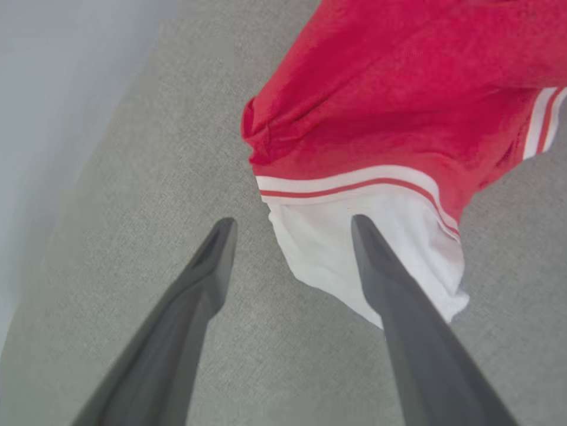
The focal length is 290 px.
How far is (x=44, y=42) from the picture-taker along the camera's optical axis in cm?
32.2

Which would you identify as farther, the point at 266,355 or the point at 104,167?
the point at 104,167

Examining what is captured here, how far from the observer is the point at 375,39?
0.479ft

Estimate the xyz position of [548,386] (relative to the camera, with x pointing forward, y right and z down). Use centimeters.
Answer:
(18.2, 18.5, 12.2)

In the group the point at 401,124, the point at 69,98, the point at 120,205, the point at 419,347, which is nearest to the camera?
the point at 419,347

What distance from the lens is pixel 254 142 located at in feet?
0.662

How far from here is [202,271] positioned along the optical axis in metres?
0.082

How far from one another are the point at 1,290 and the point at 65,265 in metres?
0.342

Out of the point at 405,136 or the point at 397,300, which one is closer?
the point at 397,300

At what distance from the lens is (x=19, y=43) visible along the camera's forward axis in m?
0.304

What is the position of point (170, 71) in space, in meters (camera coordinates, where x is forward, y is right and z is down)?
(0.255, -0.099, -0.124)

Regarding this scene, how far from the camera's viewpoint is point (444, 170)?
15.8 cm

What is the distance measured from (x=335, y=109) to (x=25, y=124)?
39.9 cm

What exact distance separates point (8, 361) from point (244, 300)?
32.0cm

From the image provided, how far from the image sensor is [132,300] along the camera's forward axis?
26.8 cm

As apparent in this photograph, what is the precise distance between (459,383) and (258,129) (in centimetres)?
18.0

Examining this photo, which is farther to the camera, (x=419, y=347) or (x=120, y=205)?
(x=120, y=205)

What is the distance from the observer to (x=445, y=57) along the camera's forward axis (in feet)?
0.450

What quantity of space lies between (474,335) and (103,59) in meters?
0.506

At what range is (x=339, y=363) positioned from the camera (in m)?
0.213

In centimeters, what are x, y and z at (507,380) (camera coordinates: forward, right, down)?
(18.7, 15.6, 11.8)

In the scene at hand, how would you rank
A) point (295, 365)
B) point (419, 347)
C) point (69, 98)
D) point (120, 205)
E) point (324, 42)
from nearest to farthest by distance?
1. point (419, 347)
2. point (324, 42)
3. point (295, 365)
4. point (120, 205)
5. point (69, 98)

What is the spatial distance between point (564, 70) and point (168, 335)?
0.196 meters
